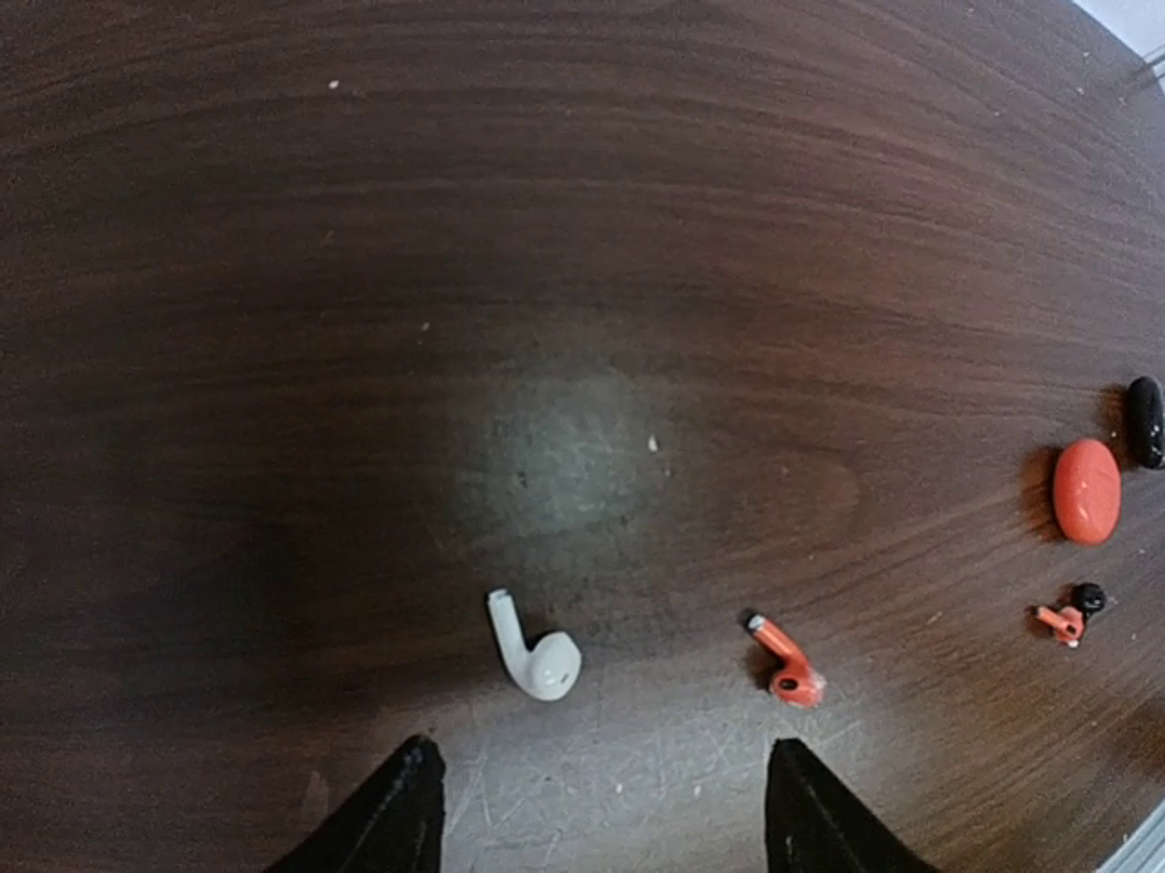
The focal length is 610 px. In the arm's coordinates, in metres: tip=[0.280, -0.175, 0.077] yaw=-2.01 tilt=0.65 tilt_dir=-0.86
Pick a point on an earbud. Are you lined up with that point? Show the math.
Earbud: at (543, 672)
Going straight down, the gripper lands at: (534, 693)
Offset right in the picture ≈ 0.002 m
Offset up in the picture ≈ 0.007 m
Picture right, in the arm's axes = (cos(yaw), sin(yaw)) = (cos(-2.01), sin(-2.01)) = (-0.425, -0.905)
Picture up, in the arm's axes = (-sin(yaw), cos(yaw)) = (0.905, -0.425)
Move = offset right × picture right + offset up × picture up = 0.002 × (-0.425, -0.905) + 0.007 × (0.905, -0.425) = (0.005, -0.005) m
New position = tip + move = (0.280, -0.175) + (0.005, -0.005) = (0.285, -0.180) m
Length of the move = √(0.005² + (-0.005)²) = 0.007 m
Lined up (within 0.02 m)? 0.007 < 0.02, so yes
